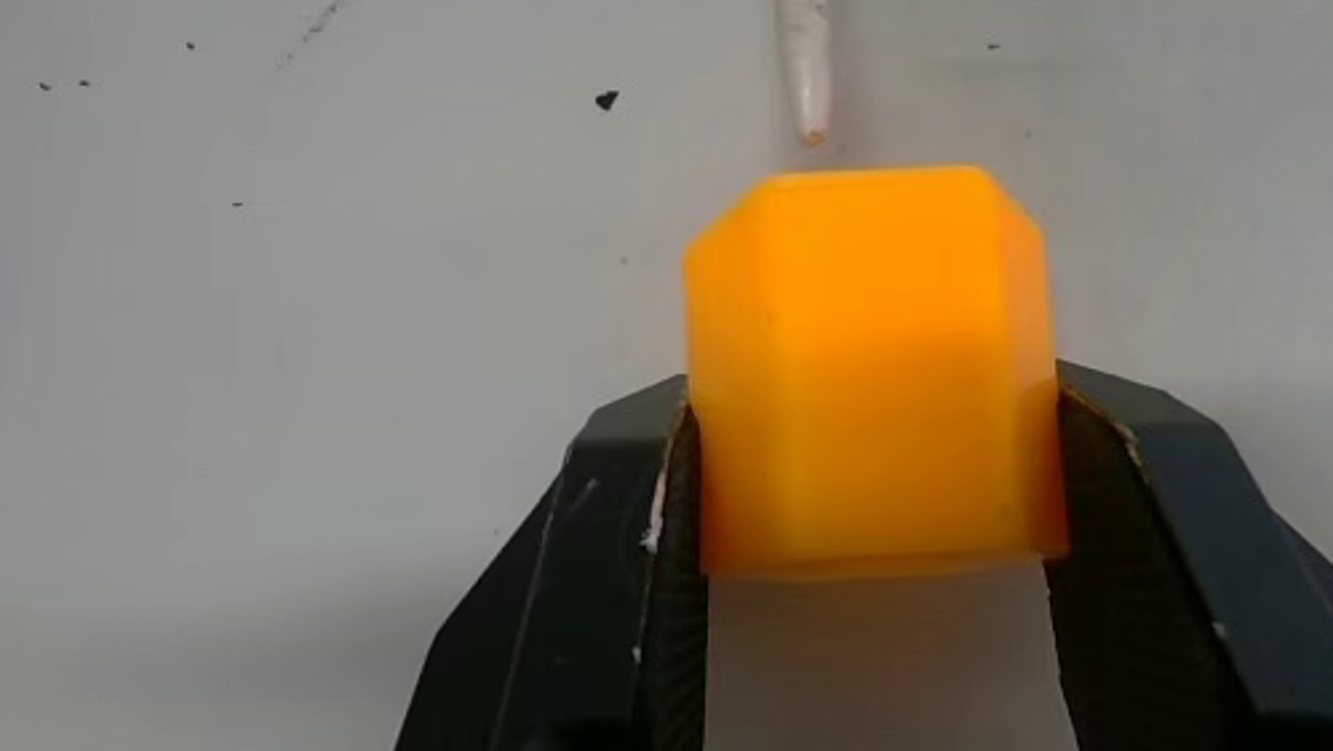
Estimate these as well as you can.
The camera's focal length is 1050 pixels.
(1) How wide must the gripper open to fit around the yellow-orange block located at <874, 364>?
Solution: 3 centimeters
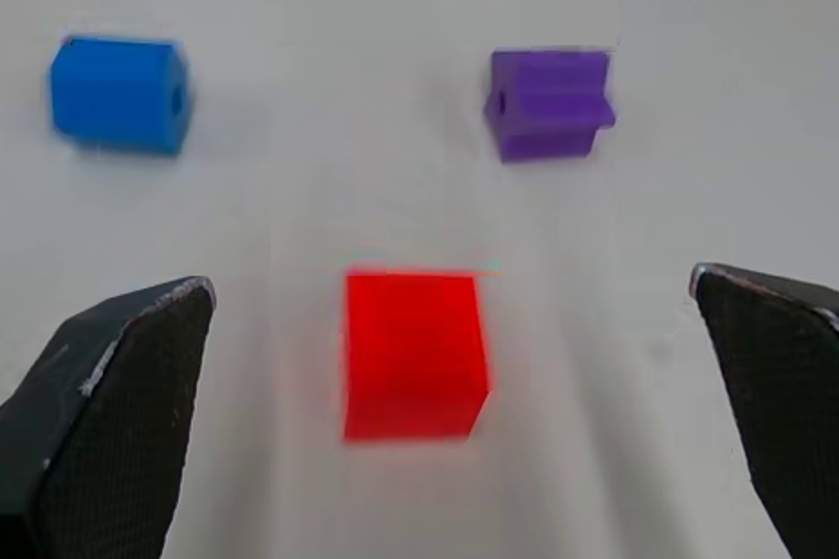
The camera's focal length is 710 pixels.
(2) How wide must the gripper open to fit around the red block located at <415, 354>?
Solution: 3 centimeters
